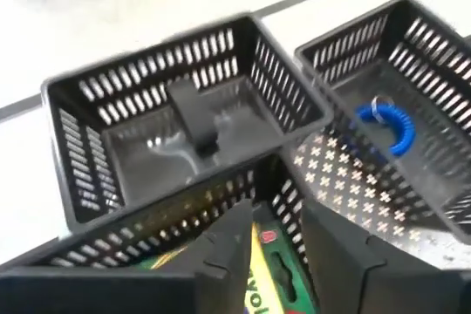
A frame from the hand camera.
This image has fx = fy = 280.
gripper move toward the yellow-and-green flat box at (x=263, y=279) (mm): left 4, down 64 and forward 32
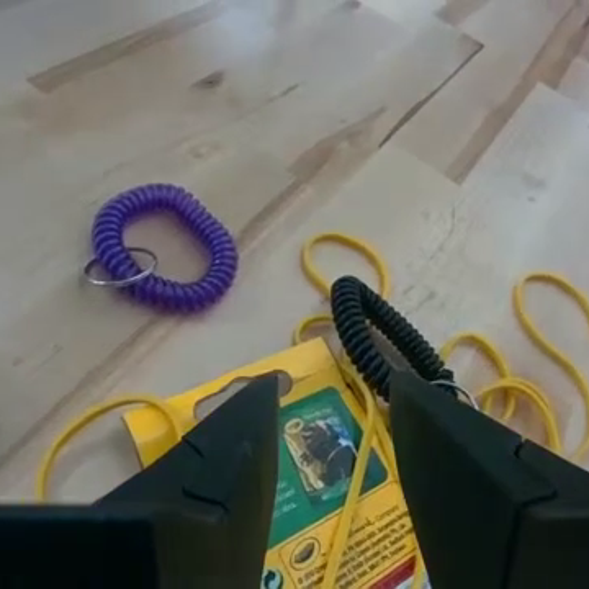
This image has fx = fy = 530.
gripper move toward the crayon box at (x=311, y=450) (mm): left 4, down 40 and forward 35
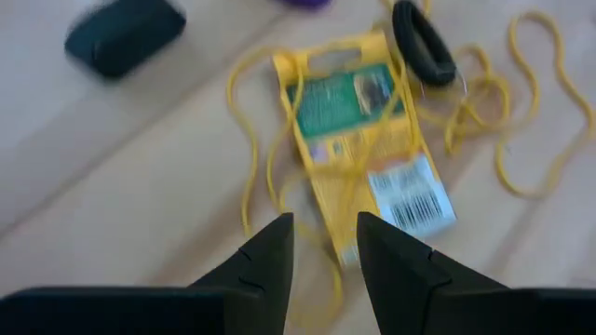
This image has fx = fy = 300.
gripper move toward the yellow box at (x=358, y=139) (mm): right 21, up 16 and forward 60
